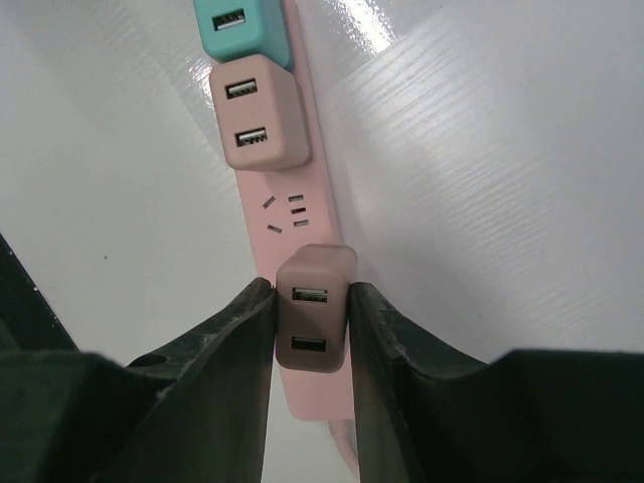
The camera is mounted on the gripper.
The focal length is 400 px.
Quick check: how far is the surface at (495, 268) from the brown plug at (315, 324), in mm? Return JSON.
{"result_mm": 120}
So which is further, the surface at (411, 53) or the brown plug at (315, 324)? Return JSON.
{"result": "surface at (411, 53)"}
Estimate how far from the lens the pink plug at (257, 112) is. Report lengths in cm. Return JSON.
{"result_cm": 14.6}
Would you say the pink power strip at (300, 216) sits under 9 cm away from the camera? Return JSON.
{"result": false}
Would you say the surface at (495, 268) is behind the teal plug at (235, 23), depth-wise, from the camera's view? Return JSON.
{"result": true}
